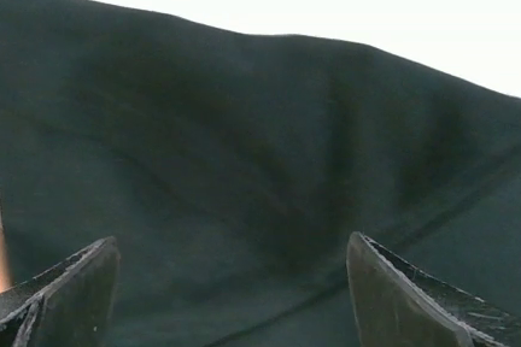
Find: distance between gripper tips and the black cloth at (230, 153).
0.037 m
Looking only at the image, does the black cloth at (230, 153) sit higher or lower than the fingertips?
higher
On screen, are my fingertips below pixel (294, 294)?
no
